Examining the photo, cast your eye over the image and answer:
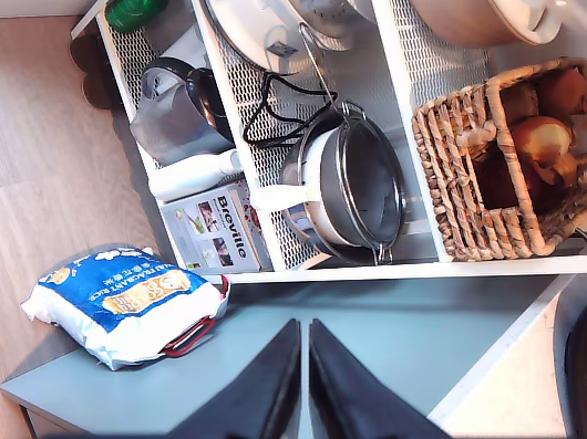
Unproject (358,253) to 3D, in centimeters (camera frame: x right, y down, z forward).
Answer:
(10.4, 5.5, 80.6)

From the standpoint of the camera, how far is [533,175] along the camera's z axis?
0.616 meters

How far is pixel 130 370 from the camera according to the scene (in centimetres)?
86.5

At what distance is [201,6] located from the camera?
0.815m

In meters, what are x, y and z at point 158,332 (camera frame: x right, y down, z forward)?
(-0.237, 0.200, 0.888)

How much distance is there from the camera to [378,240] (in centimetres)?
78.6

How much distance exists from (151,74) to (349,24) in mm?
438

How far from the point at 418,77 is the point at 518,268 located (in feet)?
0.831

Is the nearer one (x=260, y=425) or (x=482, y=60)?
(x=260, y=425)

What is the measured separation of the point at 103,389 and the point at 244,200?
1.302 feet

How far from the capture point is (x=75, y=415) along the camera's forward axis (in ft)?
2.470

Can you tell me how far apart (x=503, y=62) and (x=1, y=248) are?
1.013m

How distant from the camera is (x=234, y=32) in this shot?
80.9 centimetres

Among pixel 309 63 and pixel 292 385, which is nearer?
pixel 292 385

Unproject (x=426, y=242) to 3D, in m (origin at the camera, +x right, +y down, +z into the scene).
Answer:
(0.250, 0.044, 0.942)

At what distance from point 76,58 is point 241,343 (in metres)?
0.831

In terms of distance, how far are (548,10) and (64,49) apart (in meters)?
1.041

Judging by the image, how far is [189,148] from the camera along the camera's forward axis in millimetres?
1036

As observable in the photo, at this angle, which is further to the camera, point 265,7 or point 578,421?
point 265,7

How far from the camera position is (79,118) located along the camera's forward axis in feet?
3.944

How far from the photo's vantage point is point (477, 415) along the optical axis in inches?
17.61

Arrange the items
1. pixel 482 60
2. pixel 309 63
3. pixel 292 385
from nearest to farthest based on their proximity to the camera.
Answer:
pixel 292 385, pixel 482 60, pixel 309 63

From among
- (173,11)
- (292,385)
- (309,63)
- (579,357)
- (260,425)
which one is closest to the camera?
(260,425)
